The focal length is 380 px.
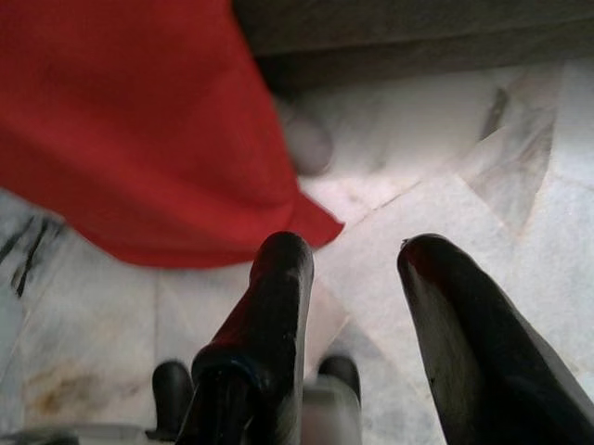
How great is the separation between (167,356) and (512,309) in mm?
685

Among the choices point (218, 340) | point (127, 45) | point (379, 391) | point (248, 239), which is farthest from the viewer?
point (379, 391)

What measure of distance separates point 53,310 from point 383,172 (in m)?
0.657

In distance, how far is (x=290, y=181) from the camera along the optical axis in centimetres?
48.9

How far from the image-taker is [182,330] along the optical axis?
66.3cm

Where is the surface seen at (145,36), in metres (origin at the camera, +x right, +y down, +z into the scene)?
(-0.093, -0.114, 0.233)

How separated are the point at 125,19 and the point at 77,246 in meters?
0.604

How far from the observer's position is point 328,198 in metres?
0.676

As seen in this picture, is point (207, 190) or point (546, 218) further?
point (546, 218)

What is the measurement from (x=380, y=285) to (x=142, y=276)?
0.428 meters

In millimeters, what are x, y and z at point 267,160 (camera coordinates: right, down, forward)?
(-29, -63, 402)

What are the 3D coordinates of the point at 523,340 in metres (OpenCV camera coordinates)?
(0.038, 0.020, 0.062)

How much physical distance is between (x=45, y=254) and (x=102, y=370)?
0.810 ft

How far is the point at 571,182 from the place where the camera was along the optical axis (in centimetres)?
64.6

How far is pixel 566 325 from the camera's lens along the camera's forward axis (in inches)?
23.92

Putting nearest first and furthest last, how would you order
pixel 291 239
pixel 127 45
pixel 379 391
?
pixel 291 239
pixel 127 45
pixel 379 391

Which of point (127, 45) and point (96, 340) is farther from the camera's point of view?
point (96, 340)

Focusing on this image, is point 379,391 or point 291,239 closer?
point 291,239

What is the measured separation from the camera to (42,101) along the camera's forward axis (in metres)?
0.266

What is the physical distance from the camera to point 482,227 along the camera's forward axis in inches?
25.34

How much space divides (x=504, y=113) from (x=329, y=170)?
33.3 centimetres

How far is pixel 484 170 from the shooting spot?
661 millimetres

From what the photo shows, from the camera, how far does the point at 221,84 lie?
0.931ft
